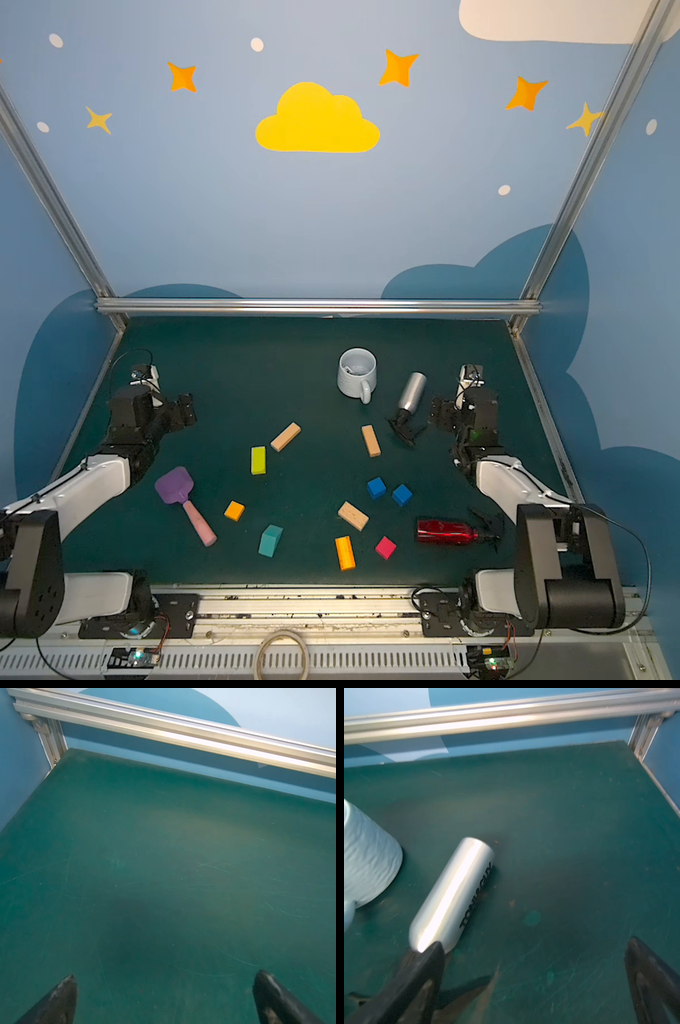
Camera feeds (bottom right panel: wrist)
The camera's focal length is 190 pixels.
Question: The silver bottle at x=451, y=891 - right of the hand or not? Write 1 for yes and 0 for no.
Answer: 0

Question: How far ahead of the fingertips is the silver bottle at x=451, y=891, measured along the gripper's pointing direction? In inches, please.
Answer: Roughly 3.4 in

